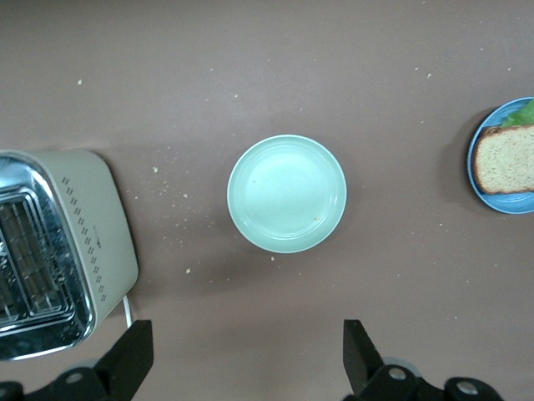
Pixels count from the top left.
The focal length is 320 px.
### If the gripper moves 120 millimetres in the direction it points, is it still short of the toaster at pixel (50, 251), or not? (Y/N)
Y

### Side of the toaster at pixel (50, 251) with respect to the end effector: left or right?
Left

